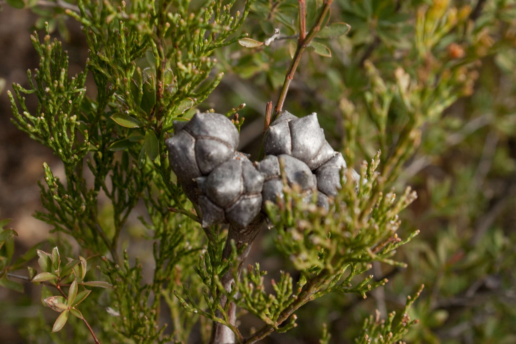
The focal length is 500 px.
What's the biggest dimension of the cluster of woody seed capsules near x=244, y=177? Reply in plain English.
I make the cluster of woody seed capsules near x=244, y=177 about 1.3 in.

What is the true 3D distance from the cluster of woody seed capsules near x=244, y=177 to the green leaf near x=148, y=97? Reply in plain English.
Roughly 1.2 in.

